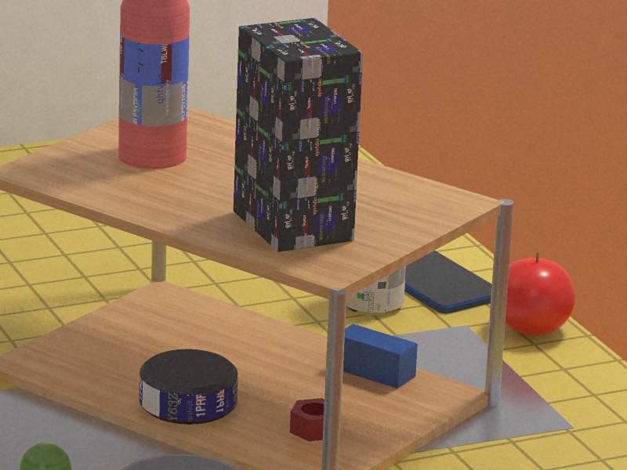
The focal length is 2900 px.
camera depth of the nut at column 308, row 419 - 2.45 m
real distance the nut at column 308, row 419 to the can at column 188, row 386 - 0.11 m
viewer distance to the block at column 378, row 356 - 2.56 m
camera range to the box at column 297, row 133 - 2.34 m
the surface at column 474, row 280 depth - 2.79 m
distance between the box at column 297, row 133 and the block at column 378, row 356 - 0.30 m
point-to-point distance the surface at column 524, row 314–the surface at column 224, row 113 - 0.63 m
